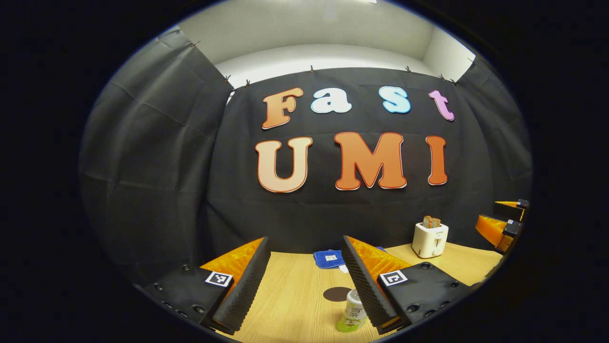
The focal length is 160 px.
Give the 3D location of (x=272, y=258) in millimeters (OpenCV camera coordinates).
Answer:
(-151, 463, 617)

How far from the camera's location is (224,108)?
102.6 cm

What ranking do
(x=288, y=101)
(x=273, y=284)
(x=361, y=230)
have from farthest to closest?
(x=288, y=101) > (x=361, y=230) > (x=273, y=284)

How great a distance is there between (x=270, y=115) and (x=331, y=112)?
1.275ft

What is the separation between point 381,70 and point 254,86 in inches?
43.15

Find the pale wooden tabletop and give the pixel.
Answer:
[295,295]

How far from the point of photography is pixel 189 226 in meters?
0.541

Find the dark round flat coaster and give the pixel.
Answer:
(337, 294)

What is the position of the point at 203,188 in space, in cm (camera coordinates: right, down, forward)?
(-56.2, 9.0, 71.5)

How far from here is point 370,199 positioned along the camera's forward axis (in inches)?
25.26

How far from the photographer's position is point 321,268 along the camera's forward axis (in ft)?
1.732

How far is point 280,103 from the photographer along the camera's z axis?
92.8 cm

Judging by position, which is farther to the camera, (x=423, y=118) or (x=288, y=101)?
(x=288, y=101)

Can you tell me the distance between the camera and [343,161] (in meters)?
0.690

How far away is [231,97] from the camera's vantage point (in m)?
1.087

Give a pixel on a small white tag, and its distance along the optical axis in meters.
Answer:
[327, 258], 0.609 meters

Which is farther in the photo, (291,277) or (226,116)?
(226,116)

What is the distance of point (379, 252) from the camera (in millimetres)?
101

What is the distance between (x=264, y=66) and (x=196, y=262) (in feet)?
6.221

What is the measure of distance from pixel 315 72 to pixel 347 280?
1492 mm
